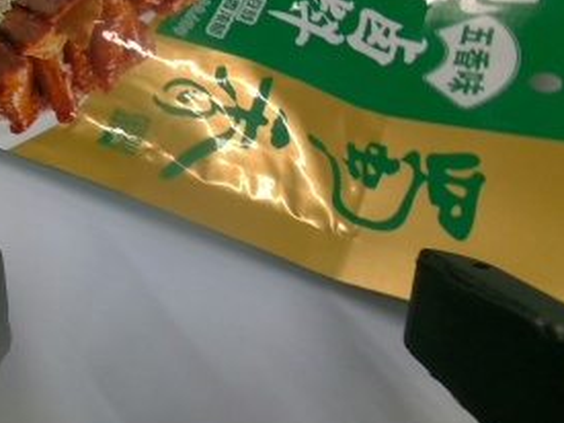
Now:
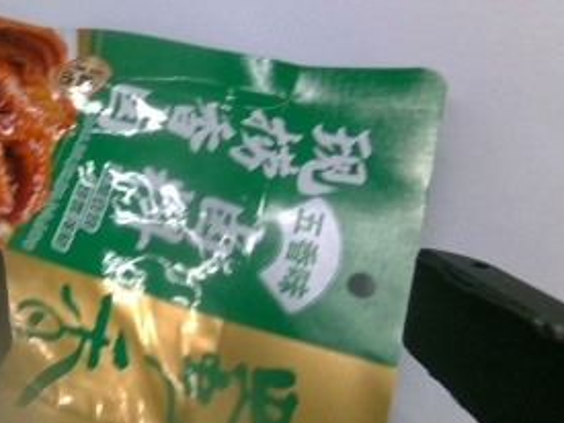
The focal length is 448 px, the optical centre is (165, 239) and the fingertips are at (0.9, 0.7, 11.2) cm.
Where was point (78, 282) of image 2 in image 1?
[234, 65]
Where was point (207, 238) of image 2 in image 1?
[367, 44]
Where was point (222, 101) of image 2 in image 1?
out of view
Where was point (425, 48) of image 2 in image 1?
out of view
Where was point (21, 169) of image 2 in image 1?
out of view
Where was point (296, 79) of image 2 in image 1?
out of view
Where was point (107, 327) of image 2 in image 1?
[266, 107]
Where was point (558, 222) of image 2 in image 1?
out of view
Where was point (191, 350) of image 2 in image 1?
[355, 138]
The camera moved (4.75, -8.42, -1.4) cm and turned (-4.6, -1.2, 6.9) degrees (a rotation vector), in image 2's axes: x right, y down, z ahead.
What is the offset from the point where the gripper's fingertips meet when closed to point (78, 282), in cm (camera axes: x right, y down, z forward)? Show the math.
In image 1: (234, 65)
Lens distortion: small
Corrected for the turn = (234, 65) rotated by (4.6, 1.2, -6.9) degrees = (222, 14)
Parallax in y = 14 − 282 = -268 px
Pixels from centre = 14 − 239 = -225 px
Depth = (focal length × move down − pixels from centre × move ahead) / parallax = (448 × (-8.42) − (-225) × (-1.4)) / (-268) = (-3772.16 − 315) / (-268) = -4087.16 / (-268) = 15.3 cm
Right of the camera = (x − centre x) × depth / focal length = (78 − 165) × 15.3 / 448 = -3.0 cm
Down from the camera = (y − centre y) × depth / focal length = (282 − 239) × 15.3 / 448 = 1.5 cm
From the fingertips = (right, down, depth) − fingertips = (-3.0, 1.5, 15.3) − (0.9, 0.7, 11.2) = (-3.9, 0.8, 4.1) cm
Would the fingertips close on that exact spot? no
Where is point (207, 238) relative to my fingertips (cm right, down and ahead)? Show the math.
In image 1: (367, 44)
Lens distortion: small
Corrected for the turn = (367, 44) rotated by (4.6, 1.2, -6.9) degrees = (359, -28)
Parallax in y = -28 − 238 = -266 px
Pixels from centre = -28 − 239 = -267 px
Depth = (focal length × move down − pixels from centre × move ahead) / parallax = (448 × (-8.42) − (-267) × (-1.4)) / (-266) = (-3772.16 − 373.8) / (-266) = -4145.96 / (-266) = 15.6 cm
Right of the camera = (x − centre x) × depth / focal length = (207 − 165) × 15.6 / 448 = 1.5 cm
Down from the camera = (y − centre y) × depth / focal length = (238 − 239) × 15.6 / 448 = 0.0 cm
From the fingertips = (right, down, depth) − fingertips = (1.5, 0.0, 15.6) − (0.9, 0.7, 11.2) = (0.6, -0.7, 4.4) cm
Would the fingertips close on that exact spot? no
